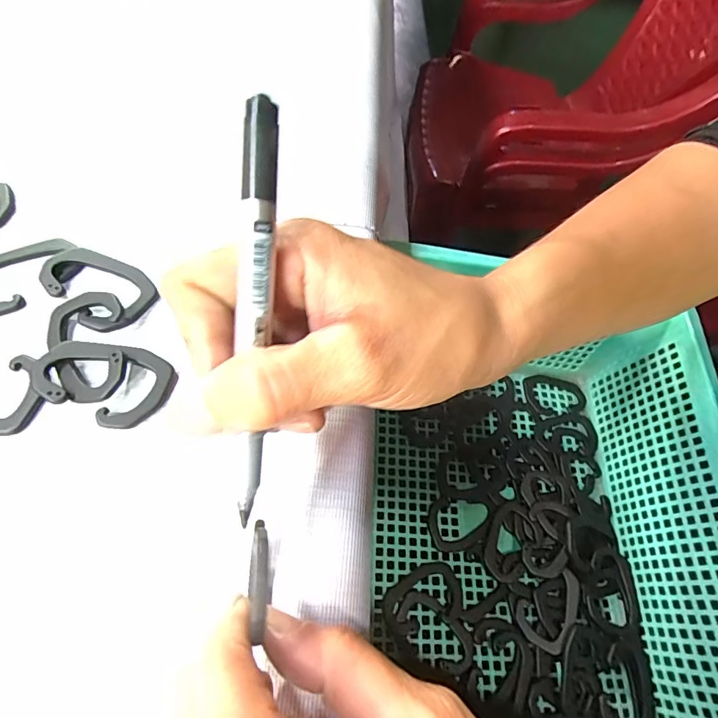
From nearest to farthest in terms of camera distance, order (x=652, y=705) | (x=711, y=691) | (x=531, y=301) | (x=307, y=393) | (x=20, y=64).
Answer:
(x=307, y=393) < (x=531, y=301) < (x=711, y=691) < (x=652, y=705) < (x=20, y=64)

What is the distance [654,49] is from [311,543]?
1.040 m

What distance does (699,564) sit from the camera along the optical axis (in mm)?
277

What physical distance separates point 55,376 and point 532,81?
105.5cm

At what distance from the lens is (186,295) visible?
0.437 feet

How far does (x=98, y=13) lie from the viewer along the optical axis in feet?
3.357

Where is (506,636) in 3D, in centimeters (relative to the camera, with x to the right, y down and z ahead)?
(9.3, 17.5, 29.6)

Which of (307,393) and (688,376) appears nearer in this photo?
(307,393)

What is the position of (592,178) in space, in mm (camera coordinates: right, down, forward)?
(370, -286, 746)

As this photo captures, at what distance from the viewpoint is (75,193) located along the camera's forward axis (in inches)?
53.56

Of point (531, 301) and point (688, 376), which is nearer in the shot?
point (531, 301)

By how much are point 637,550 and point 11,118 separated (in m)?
1.538

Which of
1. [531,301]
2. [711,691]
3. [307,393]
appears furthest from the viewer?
[711,691]

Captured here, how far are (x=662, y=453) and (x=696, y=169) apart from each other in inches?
7.28

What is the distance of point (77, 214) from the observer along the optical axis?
4.489 ft

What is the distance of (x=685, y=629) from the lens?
279 mm

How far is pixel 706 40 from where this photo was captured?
0.700 meters

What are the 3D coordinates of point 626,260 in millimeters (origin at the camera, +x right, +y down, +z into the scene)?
(108, -40, 190)

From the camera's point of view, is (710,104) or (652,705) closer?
(652,705)

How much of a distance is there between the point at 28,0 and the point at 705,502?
54.83 inches

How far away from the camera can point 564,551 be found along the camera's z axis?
0.314 metres

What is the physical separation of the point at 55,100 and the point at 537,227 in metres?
1.217

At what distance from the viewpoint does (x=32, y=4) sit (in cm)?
97.6
